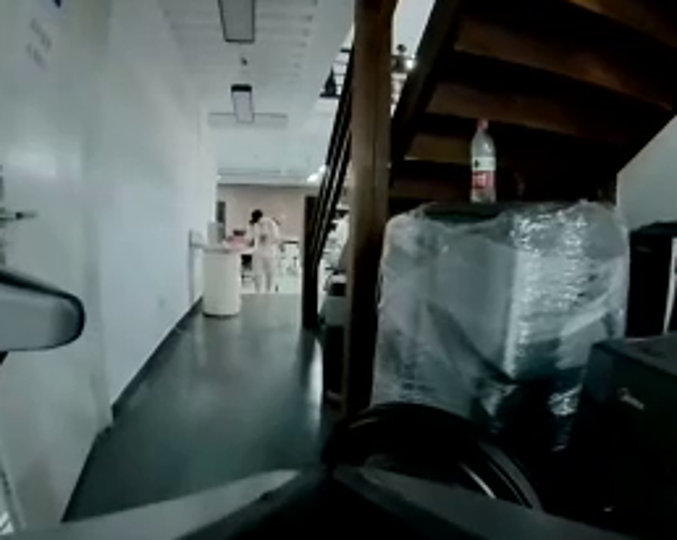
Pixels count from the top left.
In this photo, of the spot at (533, 334) and the spot at (636, 179), the more distant one is the spot at (636, 179).
The spot at (211, 481) and the spot at (190, 93) are three hundred sixty-four centimetres apart.
The picture puts the spot at (190, 93) at a depth of three hundred seventy centimetres.
Of the spot at (633, 176) and the spot at (140, 82), the one sitting further away is the spot at (140, 82).
Looking through the camera, the spot at (211, 481) is about one hundred forty-three centimetres away.
Measured in 3D, the distance from the spot at (140, 82) to the spot at (229, 465) is two hundred seventeen centimetres.
